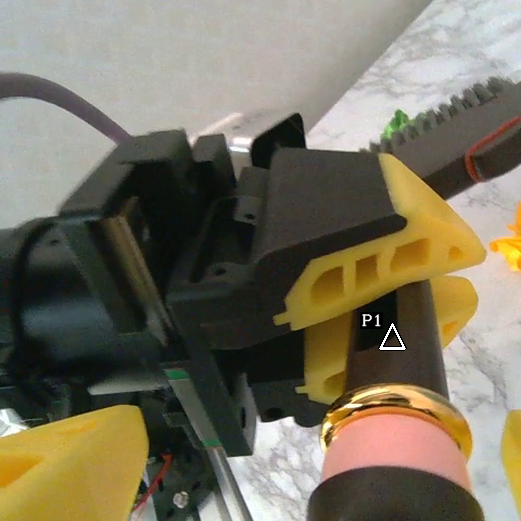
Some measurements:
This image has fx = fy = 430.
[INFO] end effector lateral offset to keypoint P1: 1.6 cm to the right.
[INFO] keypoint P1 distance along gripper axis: 1.3 cm.
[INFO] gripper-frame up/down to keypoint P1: 1.5 cm up.
